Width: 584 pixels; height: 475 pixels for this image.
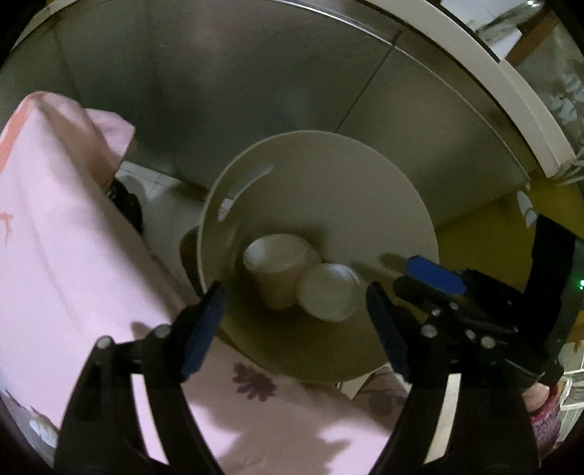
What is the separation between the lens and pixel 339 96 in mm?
270

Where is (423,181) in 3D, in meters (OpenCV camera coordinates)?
(0.240, -0.094, 0.364)

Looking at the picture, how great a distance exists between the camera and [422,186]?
378mm

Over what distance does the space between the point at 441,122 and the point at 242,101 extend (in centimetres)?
31.0

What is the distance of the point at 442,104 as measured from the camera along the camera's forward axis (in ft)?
0.720

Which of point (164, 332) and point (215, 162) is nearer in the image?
point (164, 332)

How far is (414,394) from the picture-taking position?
0.046 meters

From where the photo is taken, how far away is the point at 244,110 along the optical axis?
335 mm

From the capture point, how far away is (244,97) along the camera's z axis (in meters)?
0.309

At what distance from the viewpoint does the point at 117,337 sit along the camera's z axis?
91 mm

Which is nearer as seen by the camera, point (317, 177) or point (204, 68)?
point (317, 177)

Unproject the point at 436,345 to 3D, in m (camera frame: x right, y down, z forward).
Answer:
(0.052, 0.041, 0.063)

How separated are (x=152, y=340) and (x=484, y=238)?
0.586m

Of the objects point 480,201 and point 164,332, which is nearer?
point 164,332

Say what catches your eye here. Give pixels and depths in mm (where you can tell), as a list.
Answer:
- white counter (511, 91)
- pink-clothed table (54, 256)
- round beige trash bin (365, 190): 237 mm
- brown paper cup (275, 267)
- white yogurt cup (328, 292)

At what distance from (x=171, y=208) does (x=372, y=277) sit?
72.4cm

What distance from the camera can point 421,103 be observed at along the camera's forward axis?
234mm

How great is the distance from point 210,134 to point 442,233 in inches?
24.37
